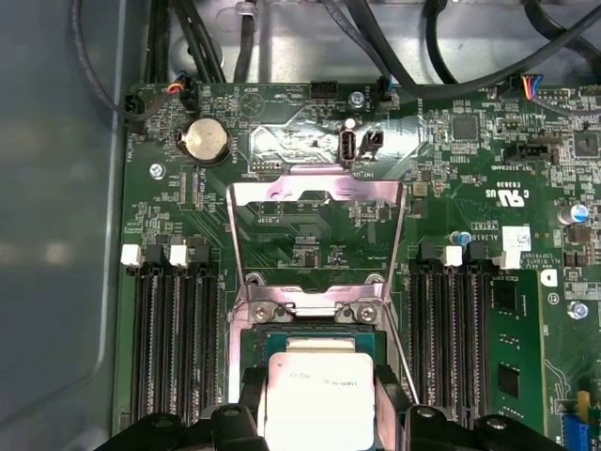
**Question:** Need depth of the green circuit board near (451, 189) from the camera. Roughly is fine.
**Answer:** 17 centimeters

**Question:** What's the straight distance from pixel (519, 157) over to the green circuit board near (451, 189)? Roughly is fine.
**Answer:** 3 centimeters

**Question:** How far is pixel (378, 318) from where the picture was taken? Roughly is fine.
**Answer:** 17 centimeters

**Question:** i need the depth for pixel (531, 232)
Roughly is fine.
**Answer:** 17 centimeters

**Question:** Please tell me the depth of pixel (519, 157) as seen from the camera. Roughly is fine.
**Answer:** 17 centimeters

